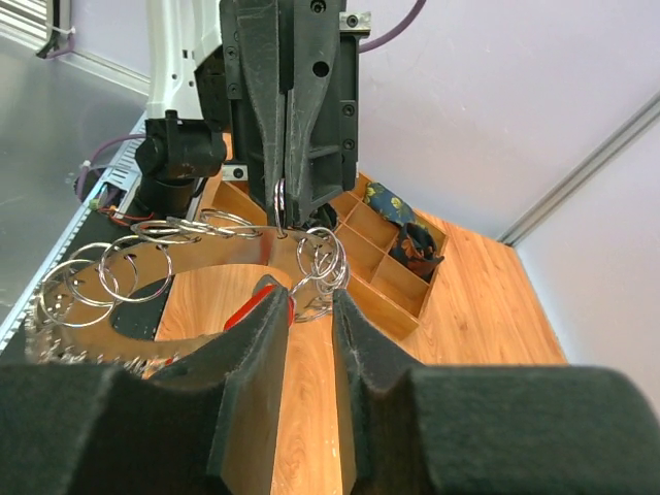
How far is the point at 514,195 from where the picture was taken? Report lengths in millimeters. About 915 mm.
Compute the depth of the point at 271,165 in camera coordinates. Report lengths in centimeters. I'd say 16.3 cm.
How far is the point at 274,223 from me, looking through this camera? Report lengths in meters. The camera is 0.155 m from the point at 274,223.
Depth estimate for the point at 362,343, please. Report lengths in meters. It's roughly 0.092 m from the lens.
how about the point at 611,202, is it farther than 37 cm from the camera Yes
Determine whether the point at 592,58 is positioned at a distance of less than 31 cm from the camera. No
